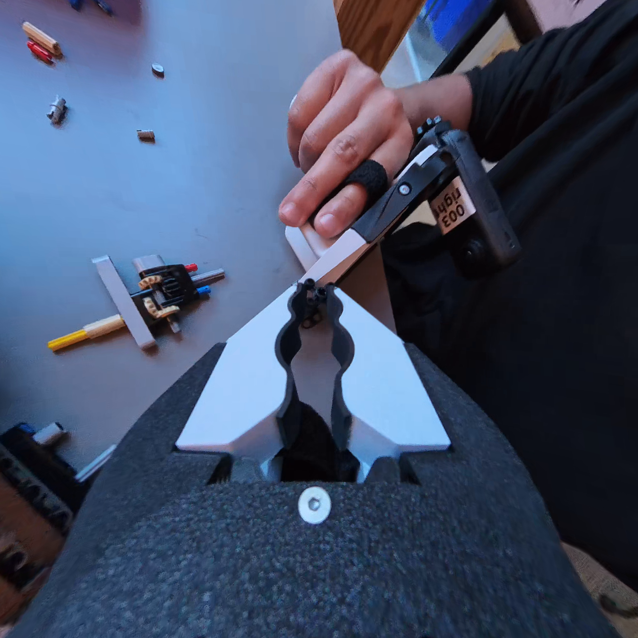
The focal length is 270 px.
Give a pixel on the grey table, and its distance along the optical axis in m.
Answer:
(207, 155), 0.201 m

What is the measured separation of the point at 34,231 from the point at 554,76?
46.5 centimetres

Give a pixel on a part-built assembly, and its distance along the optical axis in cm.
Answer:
[162,293], 15.4 cm

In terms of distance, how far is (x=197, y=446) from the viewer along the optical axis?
6.4 centimetres

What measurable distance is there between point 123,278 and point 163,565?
0.155 m

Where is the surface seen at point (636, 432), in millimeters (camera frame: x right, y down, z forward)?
(224, 81, 189)

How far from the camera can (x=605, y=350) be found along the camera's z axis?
205 mm

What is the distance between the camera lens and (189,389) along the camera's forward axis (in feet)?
0.256

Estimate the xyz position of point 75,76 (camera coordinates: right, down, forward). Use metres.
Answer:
(-0.157, -0.156, 0.172)

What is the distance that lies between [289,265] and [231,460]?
166 millimetres

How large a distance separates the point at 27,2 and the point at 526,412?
474mm

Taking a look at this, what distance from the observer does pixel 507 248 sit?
19.2cm

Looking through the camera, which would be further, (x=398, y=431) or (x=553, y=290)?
(x=553, y=290)

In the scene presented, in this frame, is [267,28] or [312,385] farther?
[267,28]

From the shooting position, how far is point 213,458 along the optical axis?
61 mm

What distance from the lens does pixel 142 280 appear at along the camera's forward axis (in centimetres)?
14.7

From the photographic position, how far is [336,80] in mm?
170

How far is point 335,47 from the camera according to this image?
32.0cm

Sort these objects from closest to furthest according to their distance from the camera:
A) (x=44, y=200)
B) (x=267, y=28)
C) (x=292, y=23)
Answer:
(x=44, y=200) → (x=267, y=28) → (x=292, y=23)
